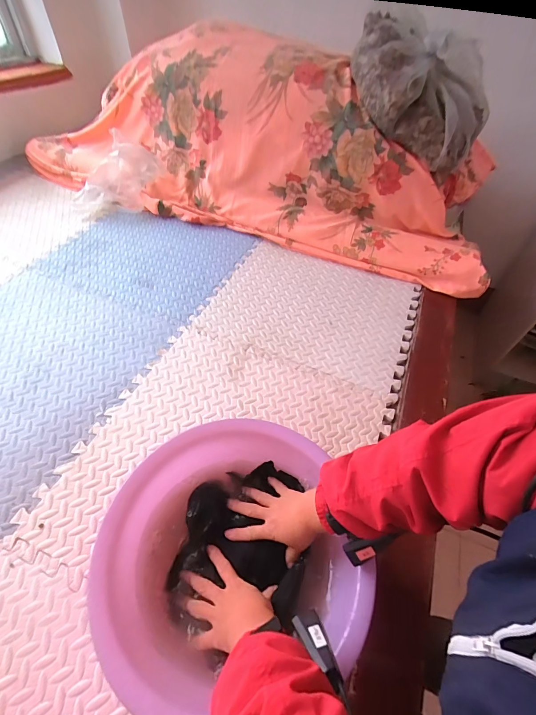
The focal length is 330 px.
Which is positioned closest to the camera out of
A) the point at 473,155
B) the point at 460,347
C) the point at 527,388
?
the point at 473,155

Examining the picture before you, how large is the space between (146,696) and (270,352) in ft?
2.084

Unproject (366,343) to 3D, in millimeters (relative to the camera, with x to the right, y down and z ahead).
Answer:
(264, -39, 880)

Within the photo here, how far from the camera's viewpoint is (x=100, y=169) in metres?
1.155

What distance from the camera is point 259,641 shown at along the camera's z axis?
1.040 ft

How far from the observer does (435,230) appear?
108.1 centimetres

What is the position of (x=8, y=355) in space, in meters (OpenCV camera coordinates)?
(-0.631, -0.005, 0.798)

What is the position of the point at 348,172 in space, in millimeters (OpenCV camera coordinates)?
(249, -572, 1017)

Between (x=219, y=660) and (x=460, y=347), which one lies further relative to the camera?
(x=460, y=347)

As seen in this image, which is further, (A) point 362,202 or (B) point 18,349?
(A) point 362,202

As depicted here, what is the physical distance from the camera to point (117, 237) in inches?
45.42

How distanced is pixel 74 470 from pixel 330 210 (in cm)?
106.1

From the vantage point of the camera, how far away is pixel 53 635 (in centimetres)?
47.8

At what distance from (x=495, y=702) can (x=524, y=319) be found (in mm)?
2122

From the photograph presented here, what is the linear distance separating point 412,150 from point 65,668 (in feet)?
4.447

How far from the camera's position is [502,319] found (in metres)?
1.836

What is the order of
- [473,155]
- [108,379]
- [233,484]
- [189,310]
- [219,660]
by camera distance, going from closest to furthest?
1. [219,660]
2. [233,484]
3. [108,379]
4. [189,310]
5. [473,155]

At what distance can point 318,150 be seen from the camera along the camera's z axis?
1.024 metres

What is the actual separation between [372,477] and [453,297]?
834mm

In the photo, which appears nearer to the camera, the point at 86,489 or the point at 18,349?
the point at 86,489

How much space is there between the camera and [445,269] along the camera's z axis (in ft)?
3.286

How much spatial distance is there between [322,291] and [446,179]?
515 mm

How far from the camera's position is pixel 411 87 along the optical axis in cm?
91.3
